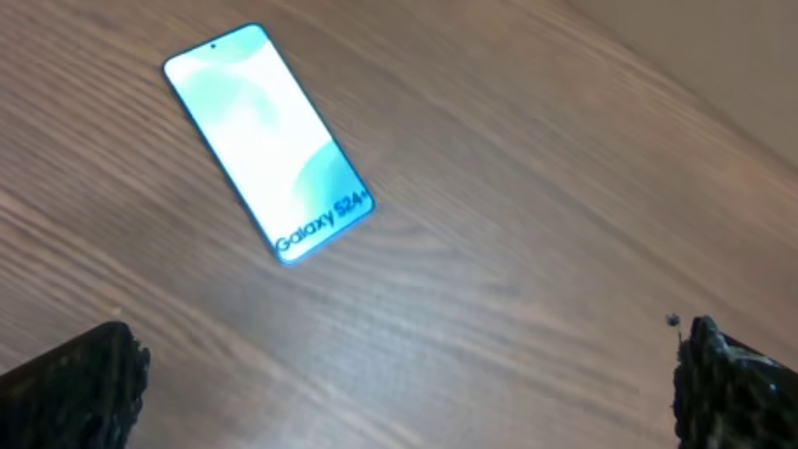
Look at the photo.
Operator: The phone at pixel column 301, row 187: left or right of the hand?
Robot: The answer is left.
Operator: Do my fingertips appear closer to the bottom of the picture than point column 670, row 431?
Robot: No.
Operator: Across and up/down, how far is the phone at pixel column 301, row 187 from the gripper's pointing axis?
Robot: It's 3.0 in left and 4.5 in down.
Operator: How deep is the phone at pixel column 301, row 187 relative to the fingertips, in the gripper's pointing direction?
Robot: About 10.2 in.
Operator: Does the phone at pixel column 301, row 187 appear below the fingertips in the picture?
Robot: No.
